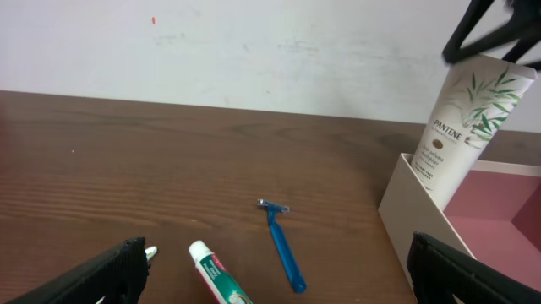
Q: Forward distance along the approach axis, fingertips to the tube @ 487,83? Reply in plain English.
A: I'd say 16.2 cm.
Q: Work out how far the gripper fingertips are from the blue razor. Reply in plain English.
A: Estimated at 25.7 cm.
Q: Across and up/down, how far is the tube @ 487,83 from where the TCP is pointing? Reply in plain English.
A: Just 18.2 cm right and 2.4 cm up.
